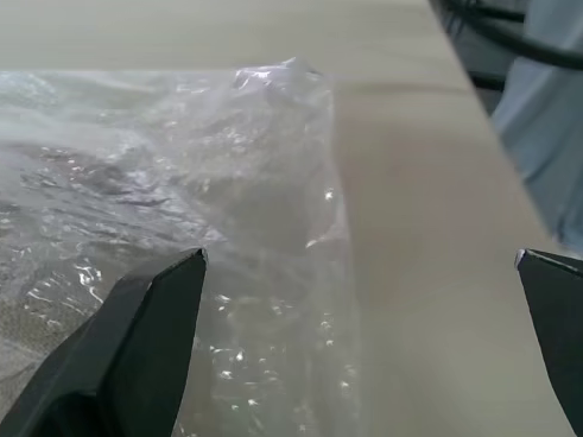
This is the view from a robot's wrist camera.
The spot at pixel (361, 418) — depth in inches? The z-distance from the camera to the spot at pixel (361, 418) is 4.1 inches.
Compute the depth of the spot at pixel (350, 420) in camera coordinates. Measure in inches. Looking through the camera, the spot at pixel (350, 420) is about 4.1 inches away.
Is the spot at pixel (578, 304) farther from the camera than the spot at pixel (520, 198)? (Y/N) N
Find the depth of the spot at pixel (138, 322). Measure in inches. In this image, the depth of the spot at pixel (138, 322) is roughly 2.7 inches.
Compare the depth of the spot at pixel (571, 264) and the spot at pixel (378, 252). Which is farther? Of the two, the spot at pixel (571, 264) and the spot at pixel (378, 252), the farther is the spot at pixel (378, 252).
